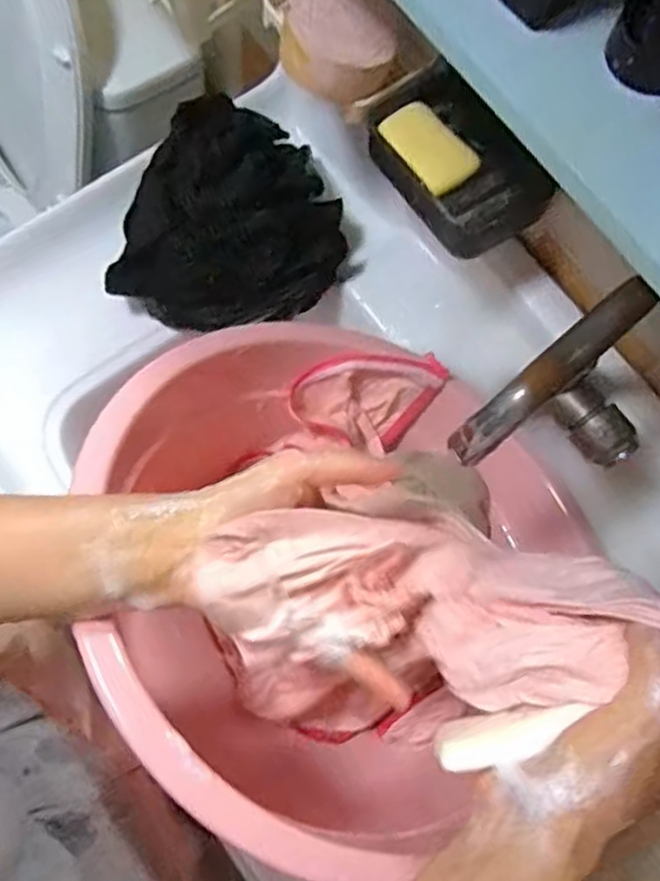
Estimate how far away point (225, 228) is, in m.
0.569
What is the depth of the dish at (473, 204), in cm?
52.9
